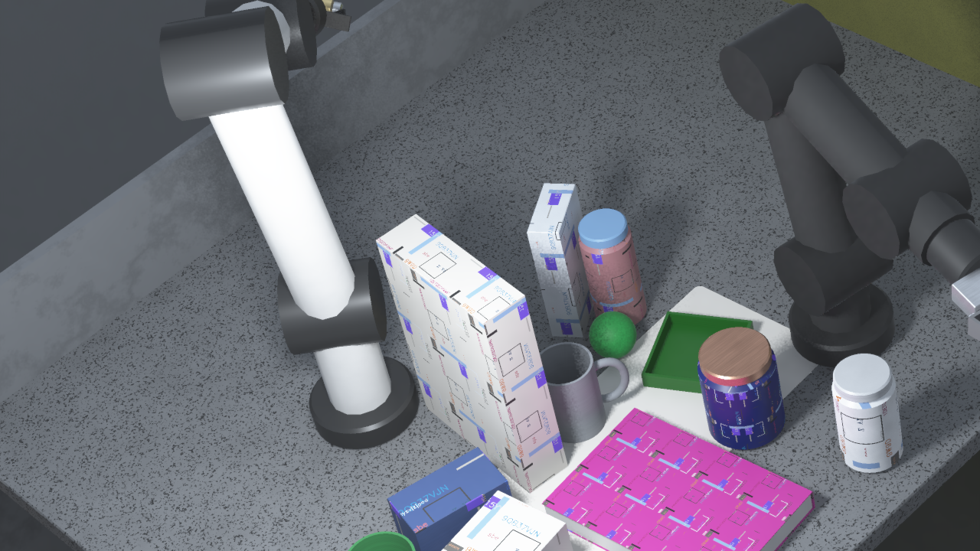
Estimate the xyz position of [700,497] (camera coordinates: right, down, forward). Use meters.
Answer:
(0.233, 0.244, 2.677)

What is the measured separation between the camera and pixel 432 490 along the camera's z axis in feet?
8.850

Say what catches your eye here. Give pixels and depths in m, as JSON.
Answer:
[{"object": "mug", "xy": [579, 389], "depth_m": 2.756}, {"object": "box", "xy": [560, 259], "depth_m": 2.849}]

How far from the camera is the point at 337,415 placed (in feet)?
9.413

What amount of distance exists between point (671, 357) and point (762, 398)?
0.204m

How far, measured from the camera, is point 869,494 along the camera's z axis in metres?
2.669

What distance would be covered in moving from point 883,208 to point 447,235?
2.458ft

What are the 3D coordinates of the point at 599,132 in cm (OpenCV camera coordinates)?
(14.4, -18.9, 321.1)

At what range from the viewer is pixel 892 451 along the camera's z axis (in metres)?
2.670

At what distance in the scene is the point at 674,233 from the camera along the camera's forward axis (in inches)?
119.64

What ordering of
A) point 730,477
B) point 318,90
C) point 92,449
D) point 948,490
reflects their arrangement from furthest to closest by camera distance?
point 948,490, point 318,90, point 92,449, point 730,477

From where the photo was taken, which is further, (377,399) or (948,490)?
(948,490)

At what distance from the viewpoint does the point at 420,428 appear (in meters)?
2.876

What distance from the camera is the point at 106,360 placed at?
3.071 m

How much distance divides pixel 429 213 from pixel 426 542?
613mm

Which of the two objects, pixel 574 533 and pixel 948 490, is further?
pixel 948 490

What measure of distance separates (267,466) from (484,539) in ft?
1.184

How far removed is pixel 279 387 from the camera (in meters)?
2.974
